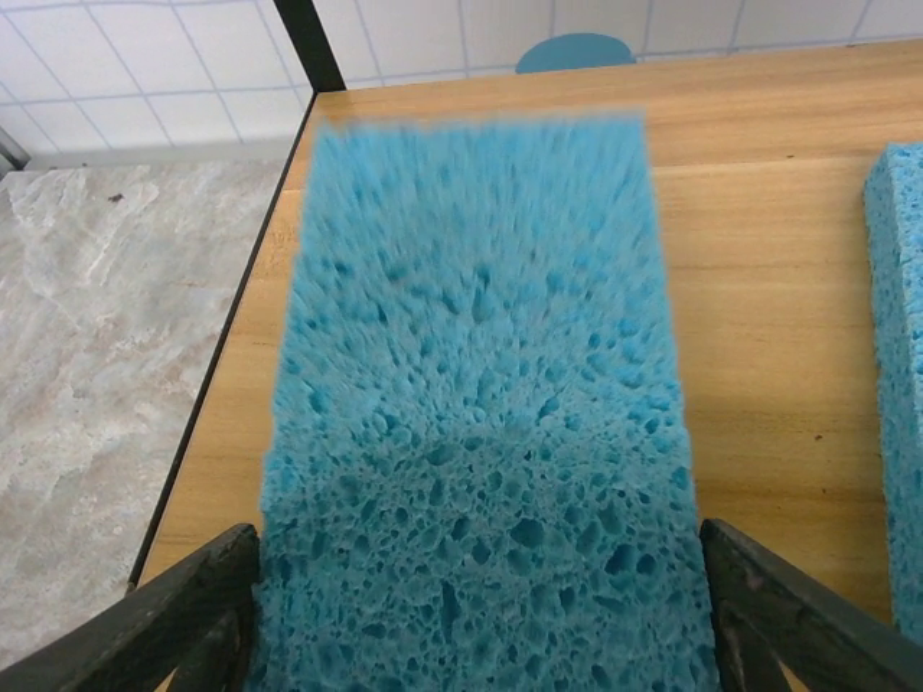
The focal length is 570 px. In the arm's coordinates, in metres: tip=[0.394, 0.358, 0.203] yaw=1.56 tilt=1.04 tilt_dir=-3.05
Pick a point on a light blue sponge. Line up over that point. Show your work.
Light blue sponge: pixel (476, 404)
Spot straight below the gripper: (479, 552)
Gap right in the picture ≈ 0.001 m
Gap up in the picture ≈ 0.023 m
Picture right, in the arm's axes = (cos(yaw), sin(yaw)) = (cos(1.56), sin(1.56)) = (0.011, 1.000)
Picture up, in the arm's axes = (-sin(yaw), cos(yaw)) = (-1.000, 0.011)
Move = gap right · picture right + gap up · picture up = 0.001 · (0.011, 1.000) + 0.023 · (-1.000, 0.011) = (-0.023, 0.001) m
New position = tip + move = (0.394, 0.358) + (-0.023, 0.001) = (0.371, 0.359) m
Distance to move = √((-0.023)² + 0.001²) = 0.023 m
Lined up to begin with (within 0.02 m)? 0.023 ≥ 0.02, so no
